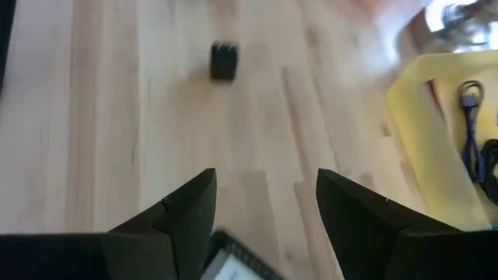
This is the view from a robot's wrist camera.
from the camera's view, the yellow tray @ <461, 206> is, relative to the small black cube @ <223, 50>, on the right.
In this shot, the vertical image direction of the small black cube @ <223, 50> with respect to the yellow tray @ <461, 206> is up.
